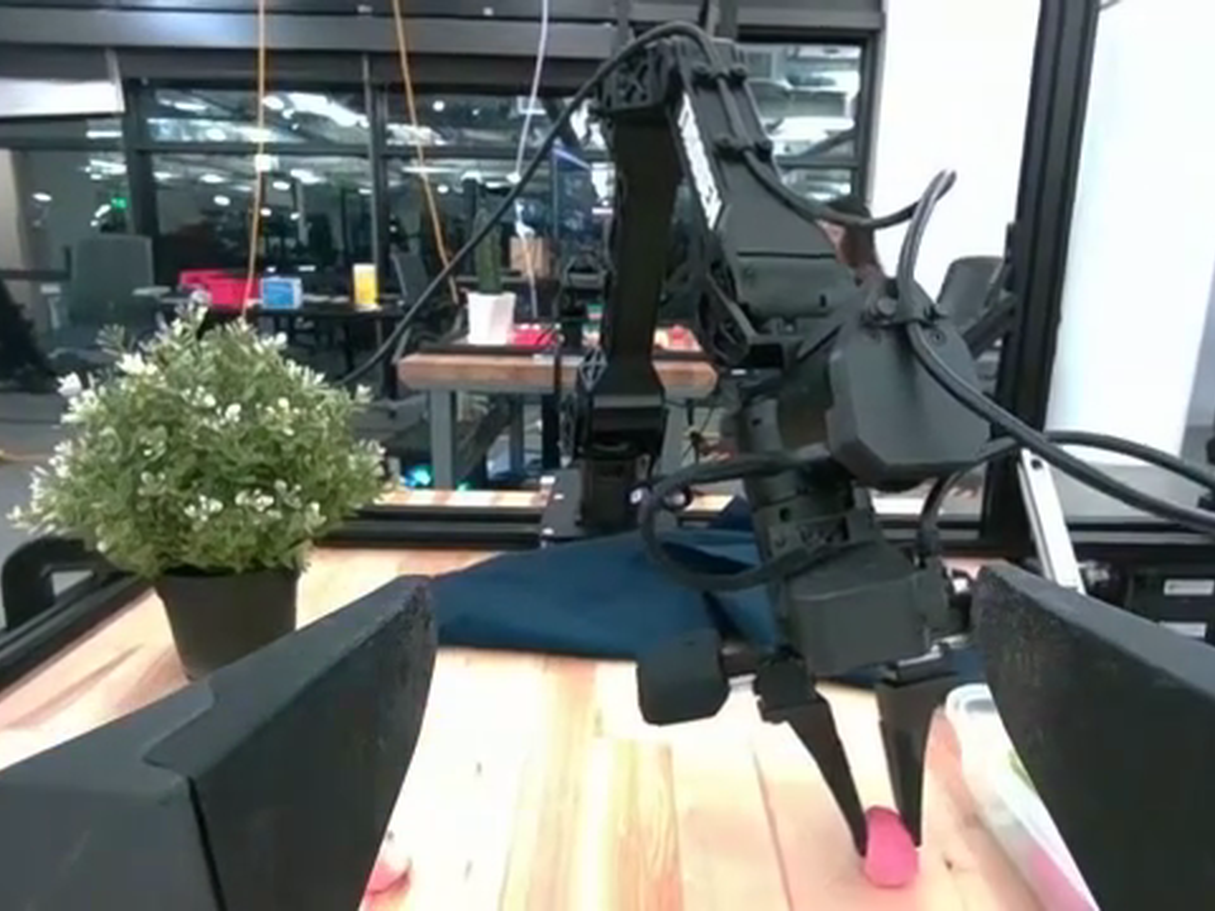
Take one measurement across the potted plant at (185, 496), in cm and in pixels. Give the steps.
Real size ~ 15.0 cm
Edges: (122, 568), (302, 365)
Size in the image = sqrt((302 - 122)**2 + (568 - 365)**2) = 271 px
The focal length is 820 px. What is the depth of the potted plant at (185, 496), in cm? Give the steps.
Depth = focal length * real size / size in the image = 820 * 15.0 / 271 = 45.4 cm
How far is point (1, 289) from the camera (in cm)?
438.4
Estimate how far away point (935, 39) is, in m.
4.323
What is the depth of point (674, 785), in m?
0.425
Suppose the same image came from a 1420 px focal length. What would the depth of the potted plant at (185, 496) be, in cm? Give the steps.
Depth = focal length * real size / size in the image = 1420 * 15.0 / 271 = 78.6 cm
